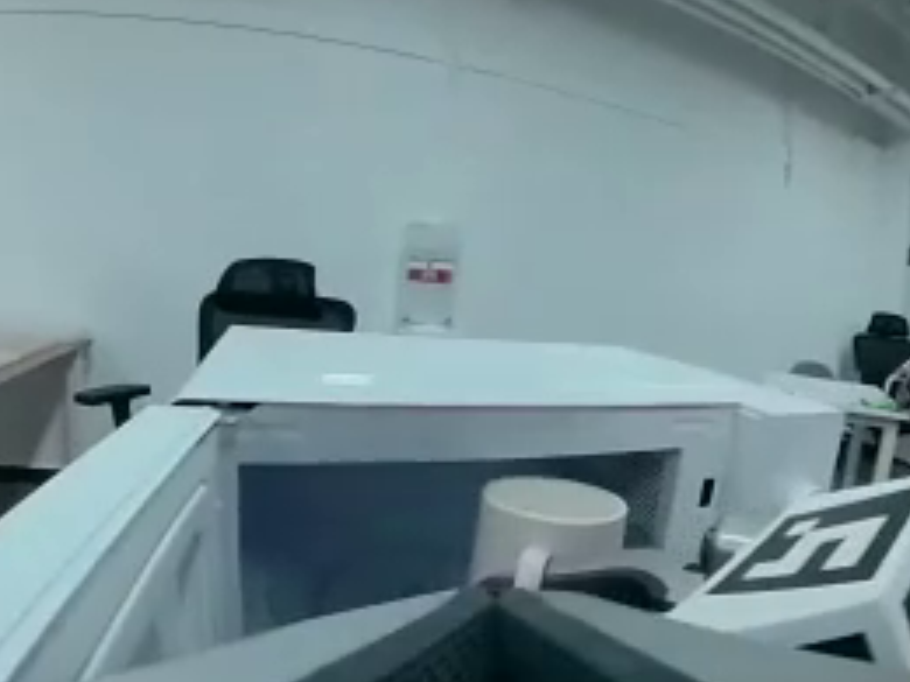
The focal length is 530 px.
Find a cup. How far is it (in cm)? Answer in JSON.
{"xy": [551, 529], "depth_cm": 25.6}
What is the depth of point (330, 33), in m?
2.19
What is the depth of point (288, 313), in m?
1.56
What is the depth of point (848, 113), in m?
3.45
